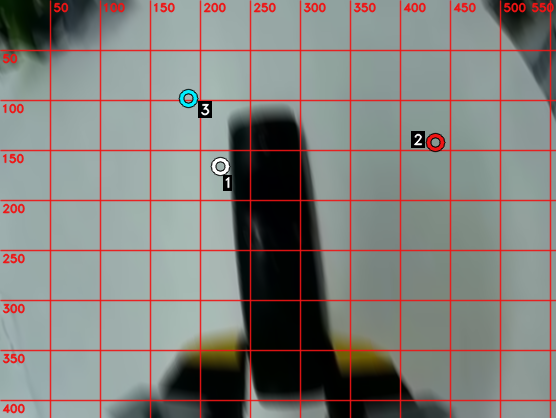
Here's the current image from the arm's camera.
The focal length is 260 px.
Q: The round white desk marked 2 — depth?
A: around 13.5 centimeters
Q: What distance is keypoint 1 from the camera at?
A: around 14.9 centimeters
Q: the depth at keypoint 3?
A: around 16.3 centimeters
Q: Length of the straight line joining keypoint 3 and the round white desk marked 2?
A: around 16.7 centimeters
